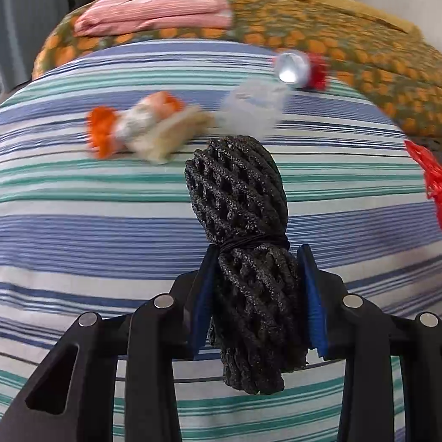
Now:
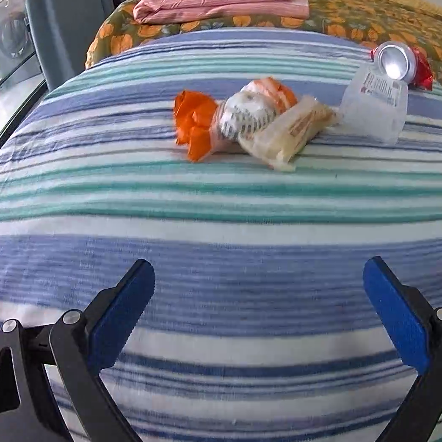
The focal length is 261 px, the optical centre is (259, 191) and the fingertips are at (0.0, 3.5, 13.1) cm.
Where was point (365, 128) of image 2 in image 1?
[237, 129]
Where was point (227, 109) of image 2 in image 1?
[123, 120]
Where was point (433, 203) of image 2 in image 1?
[291, 187]
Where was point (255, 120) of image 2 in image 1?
[142, 127]
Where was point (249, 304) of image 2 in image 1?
[125, 256]
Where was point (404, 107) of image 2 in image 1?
[281, 109]
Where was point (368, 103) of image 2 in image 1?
[242, 107]
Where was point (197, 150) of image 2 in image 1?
[102, 150]
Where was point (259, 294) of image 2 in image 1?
[132, 249]
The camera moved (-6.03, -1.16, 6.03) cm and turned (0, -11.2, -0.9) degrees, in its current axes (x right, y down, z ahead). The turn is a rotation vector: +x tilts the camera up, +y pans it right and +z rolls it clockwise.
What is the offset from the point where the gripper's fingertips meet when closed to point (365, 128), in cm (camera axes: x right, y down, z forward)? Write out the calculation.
Same point in image 1: (237, 129)
Lens distortion: too large to triangulate
Depth by eye ≈ 20.7 cm
Right of the camera ≈ 9.2 cm
Down from the camera ≈ -5.4 cm
From the fingertips = (right, down, depth) - fingertips = (9.2, -5.4, 20.7) - (0.0, 3.5, 13.1) = (9.2, -8.9, 7.6) cm
Between the fingers? no
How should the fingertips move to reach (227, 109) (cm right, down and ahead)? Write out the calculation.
Same point in image 1: (123, 120)
Lens distortion: too large to triangulate
Depth by eye ≈ 17.7 cm
Right of the camera ≈ -2.3 cm
Down from the camera ≈ -5.8 cm
From the fingertips = (right, down, depth) - fingertips = (-2.3, -5.8, 17.7) - (0.0, 3.5, 13.1) = (-2.3, -9.3, 4.6) cm
Between the fingers? no
